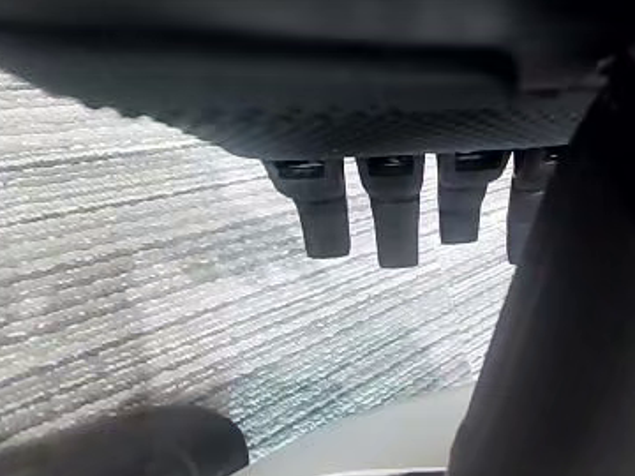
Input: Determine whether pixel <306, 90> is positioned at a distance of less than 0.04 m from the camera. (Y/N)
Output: N
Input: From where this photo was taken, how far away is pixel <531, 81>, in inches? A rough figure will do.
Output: 2 in
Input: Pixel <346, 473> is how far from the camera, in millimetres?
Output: 152 mm
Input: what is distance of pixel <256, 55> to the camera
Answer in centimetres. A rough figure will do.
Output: 6 cm
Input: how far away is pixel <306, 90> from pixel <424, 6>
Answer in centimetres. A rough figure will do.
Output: 2 cm
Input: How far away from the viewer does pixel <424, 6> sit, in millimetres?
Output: 51 mm
